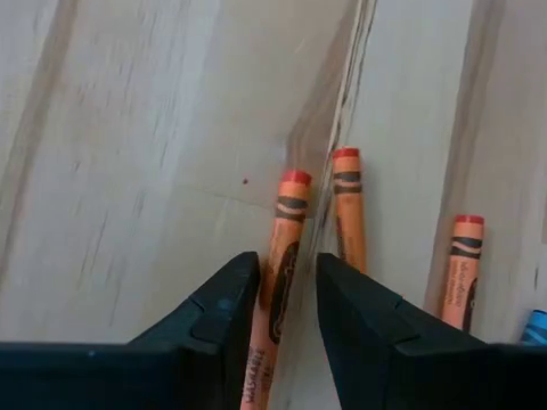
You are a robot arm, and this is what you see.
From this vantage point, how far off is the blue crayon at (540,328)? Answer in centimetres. 13 cm, roughly.
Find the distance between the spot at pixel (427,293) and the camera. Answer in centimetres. Roughly 13 cm from the viewpoint.
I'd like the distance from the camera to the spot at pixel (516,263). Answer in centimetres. Approximately 14 cm.
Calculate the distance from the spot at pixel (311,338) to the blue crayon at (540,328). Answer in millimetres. Estimated: 80 mm.
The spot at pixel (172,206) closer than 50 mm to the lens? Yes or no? No
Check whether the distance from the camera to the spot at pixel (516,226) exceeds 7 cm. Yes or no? Yes
